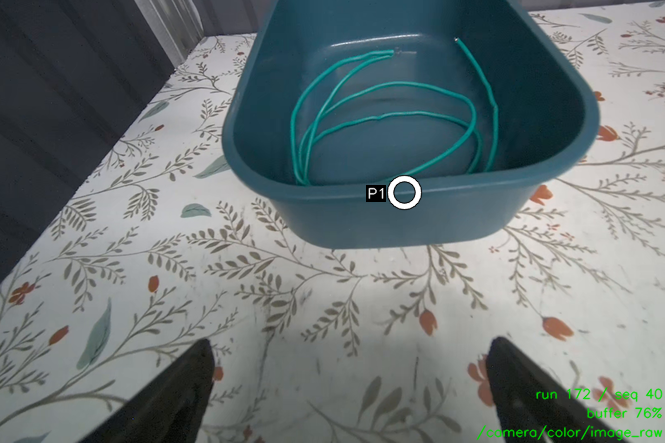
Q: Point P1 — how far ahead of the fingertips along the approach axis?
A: ~0.029 m.
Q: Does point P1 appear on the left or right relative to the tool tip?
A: Right.
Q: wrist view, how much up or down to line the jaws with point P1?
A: 0.043 m up.
